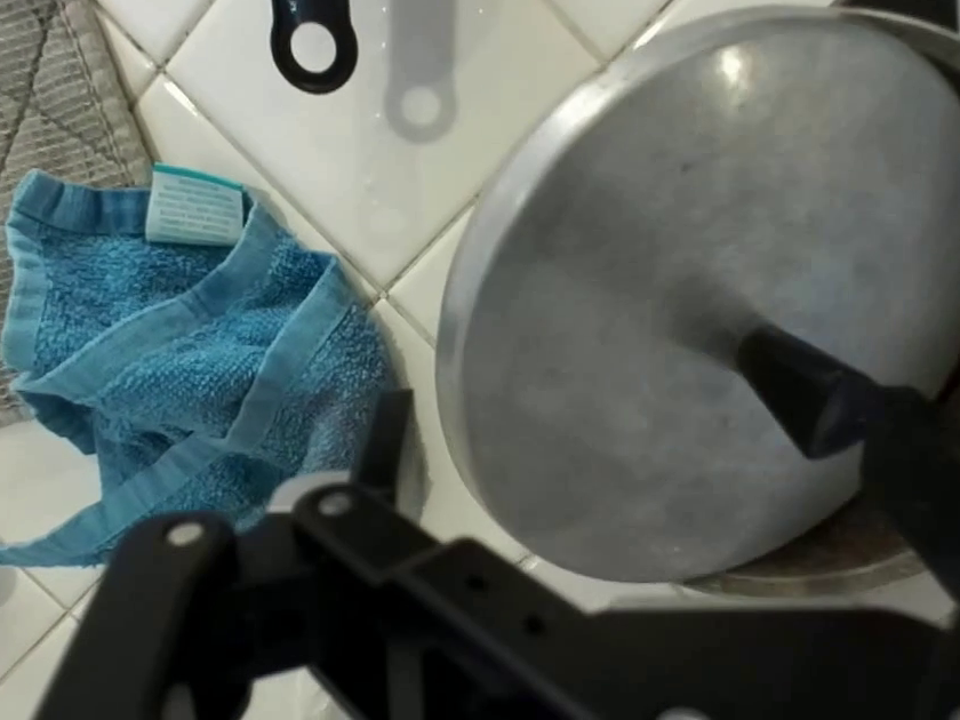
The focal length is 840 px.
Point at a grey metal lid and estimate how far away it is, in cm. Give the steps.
Location: (743, 184)
Opposite edges: (513, 535), (906, 46)
Size in pixels = √((906 − 513)² + (535 − 46)²) = 627 px
Actual size ≈ 14.9 cm
Distance from the camera = focal length × actual size ÷ size in pixels = 840 × 14.9 ÷ 627 = 20.0 cm
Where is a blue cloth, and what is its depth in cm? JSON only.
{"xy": [194, 352], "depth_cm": 27.7}
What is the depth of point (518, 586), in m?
0.091
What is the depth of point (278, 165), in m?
0.298
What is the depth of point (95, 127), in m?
0.298
